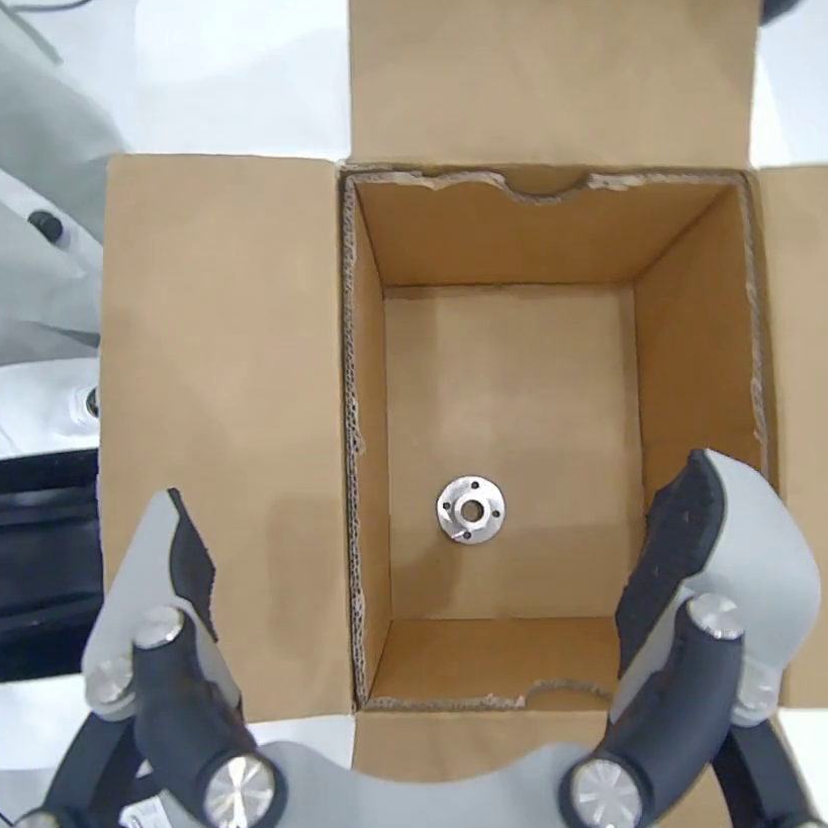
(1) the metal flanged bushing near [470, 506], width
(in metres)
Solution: 0.057 metres.
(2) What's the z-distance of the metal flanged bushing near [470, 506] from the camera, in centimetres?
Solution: 40.7 centimetres.
